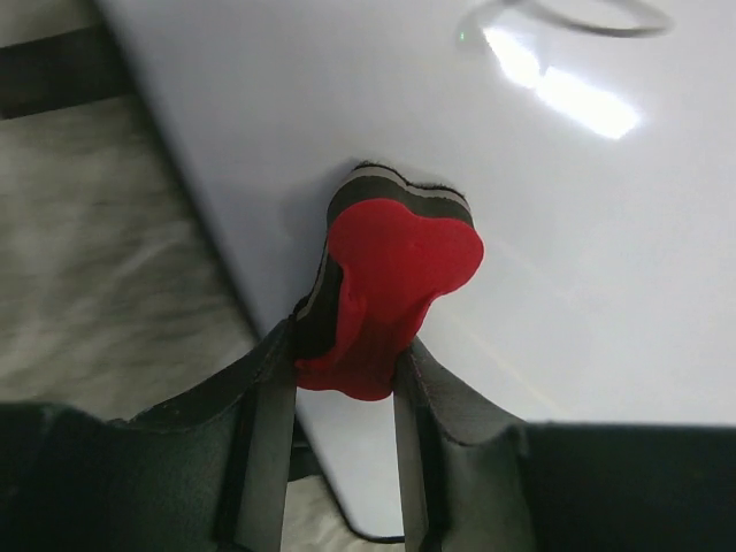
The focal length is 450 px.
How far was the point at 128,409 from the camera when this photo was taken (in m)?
0.16

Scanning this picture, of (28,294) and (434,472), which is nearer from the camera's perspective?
(434,472)

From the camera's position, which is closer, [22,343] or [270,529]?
[270,529]

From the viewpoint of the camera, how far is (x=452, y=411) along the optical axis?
77 mm

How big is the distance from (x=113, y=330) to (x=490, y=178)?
0.419ft

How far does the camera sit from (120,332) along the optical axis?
148mm

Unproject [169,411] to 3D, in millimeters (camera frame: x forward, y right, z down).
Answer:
(76, -33, 22)

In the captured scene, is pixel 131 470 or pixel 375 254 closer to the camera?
pixel 131 470

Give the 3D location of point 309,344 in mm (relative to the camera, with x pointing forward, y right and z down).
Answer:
(132, -17, 19)

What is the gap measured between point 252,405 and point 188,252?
8.7 cm

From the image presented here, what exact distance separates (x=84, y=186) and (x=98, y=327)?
0.04 metres

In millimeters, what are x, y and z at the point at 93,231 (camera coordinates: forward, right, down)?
(133, -81, -14)

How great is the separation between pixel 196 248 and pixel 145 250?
0.02 meters

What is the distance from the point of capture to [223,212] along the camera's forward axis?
14.4 centimetres

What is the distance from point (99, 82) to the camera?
0.387ft

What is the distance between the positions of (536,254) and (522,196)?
20 millimetres

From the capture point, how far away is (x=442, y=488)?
0.06m

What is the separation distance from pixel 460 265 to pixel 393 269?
16 mm

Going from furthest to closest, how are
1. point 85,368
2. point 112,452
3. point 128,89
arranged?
point 85,368 > point 128,89 > point 112,452

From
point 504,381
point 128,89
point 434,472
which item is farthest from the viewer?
point 504,381

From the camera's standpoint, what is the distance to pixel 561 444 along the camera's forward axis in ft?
0.11

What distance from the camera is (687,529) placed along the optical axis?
32 millimetres

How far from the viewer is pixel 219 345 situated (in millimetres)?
174
